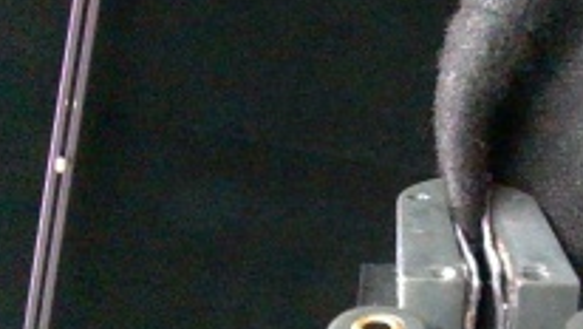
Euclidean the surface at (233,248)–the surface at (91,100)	0.38 m
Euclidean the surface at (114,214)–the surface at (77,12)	0.36 m
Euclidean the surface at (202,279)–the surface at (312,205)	0.27 m
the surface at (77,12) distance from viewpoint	1.06 m
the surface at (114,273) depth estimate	1.24 m
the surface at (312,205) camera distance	1.29 m
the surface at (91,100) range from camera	1.14 m
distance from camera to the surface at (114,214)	1.20 m
